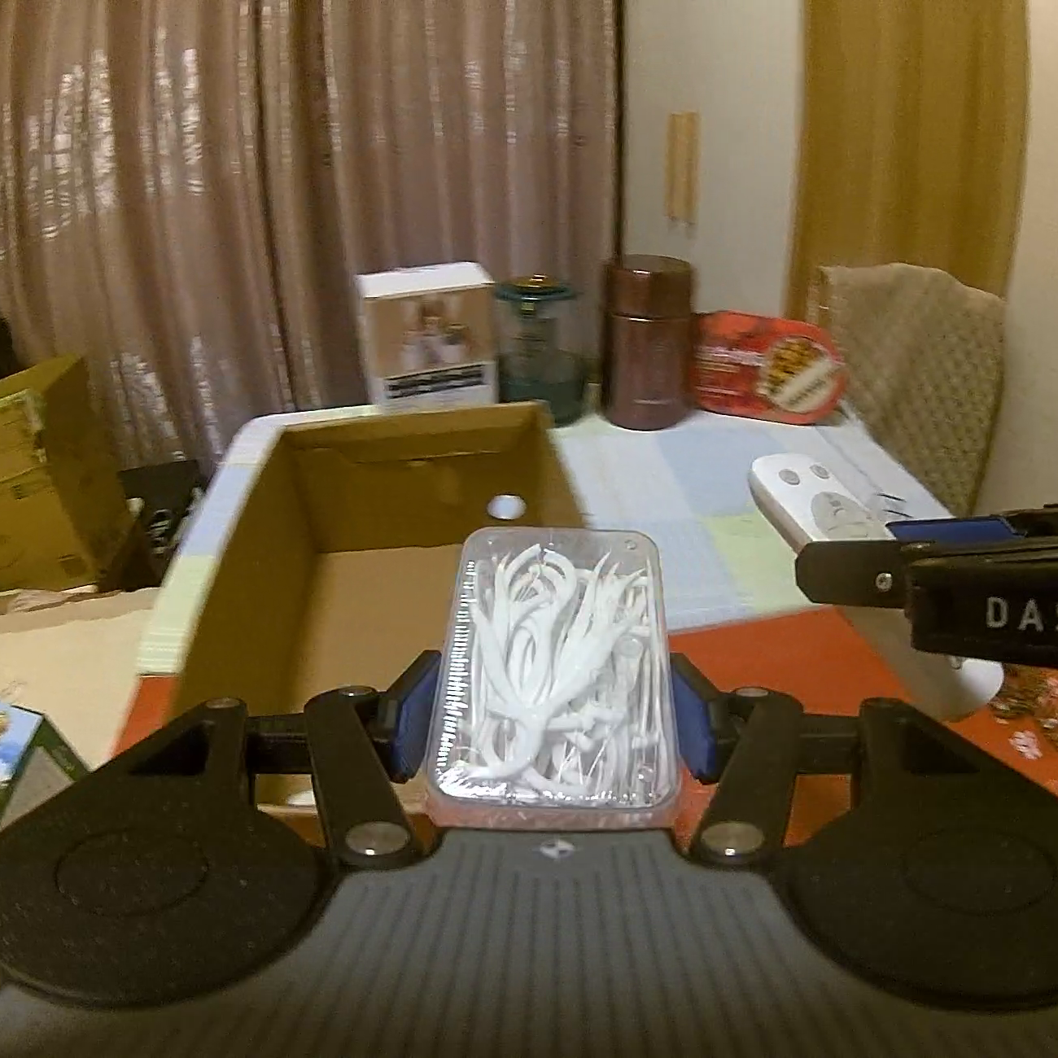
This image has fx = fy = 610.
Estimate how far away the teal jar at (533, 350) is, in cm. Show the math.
Actual span ≈ 8.6 cm
Opposite edges: (499, 352), (574, 349)
Span in pixels = √((574 - 499)² + (352 - 349)²) = 75 px
Depth = focal length · actual span / span in pixels = 610 · 8.6 / 75 = 69.9 cm
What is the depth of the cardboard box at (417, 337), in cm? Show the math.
Actual span ≈ 14.2 cm
Opposite edges: (360, 341), (492, 332)
Span in pixels = √((492 - 360)² + (341 - 332)²) = 132 px
Depth = focal length · actual span / span in pixels = 610 · 14.2 / 132 = 65.6 cm
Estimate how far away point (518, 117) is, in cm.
124.1
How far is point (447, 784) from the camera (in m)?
0.113
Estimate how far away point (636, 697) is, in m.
0.131
